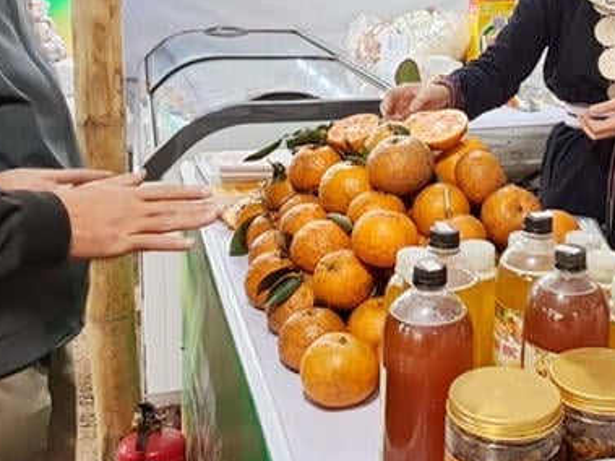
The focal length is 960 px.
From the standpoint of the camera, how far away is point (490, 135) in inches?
124

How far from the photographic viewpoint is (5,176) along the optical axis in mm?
1654

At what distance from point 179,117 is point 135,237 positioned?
2.54 m

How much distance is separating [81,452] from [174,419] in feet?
1.23

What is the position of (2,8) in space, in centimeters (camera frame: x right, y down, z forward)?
(-56, -42, 186)

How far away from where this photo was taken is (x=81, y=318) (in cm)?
207

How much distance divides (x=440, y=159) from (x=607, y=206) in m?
0.66

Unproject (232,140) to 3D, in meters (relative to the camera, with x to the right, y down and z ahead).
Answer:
(-0.24, -0.31, 3.31)

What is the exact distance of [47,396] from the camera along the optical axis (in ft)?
6.67

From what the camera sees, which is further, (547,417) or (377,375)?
(377,375)

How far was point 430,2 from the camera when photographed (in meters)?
6.13

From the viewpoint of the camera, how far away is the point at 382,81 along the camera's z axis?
171 inches

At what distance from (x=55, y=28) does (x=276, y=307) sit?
5346 mm

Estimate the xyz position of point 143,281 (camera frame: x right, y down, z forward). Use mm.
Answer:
(-527, 163, 3323)

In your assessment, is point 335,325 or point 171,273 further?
point 171,273

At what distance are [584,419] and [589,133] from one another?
44.8 inches

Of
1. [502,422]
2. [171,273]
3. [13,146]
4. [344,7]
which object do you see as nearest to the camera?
[502,422]

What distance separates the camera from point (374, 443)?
118 centimetres

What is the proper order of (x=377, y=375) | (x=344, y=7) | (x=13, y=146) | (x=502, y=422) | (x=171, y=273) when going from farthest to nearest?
(x=344, y=7) → (x=171, y=273) → (x=13, y=146) → (x=377, y=375) → (x=502, y=422)

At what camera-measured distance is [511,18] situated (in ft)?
7.42

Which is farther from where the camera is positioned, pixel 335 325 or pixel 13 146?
pixel 13 146

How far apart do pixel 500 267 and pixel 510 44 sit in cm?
124

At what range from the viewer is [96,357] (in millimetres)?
3076
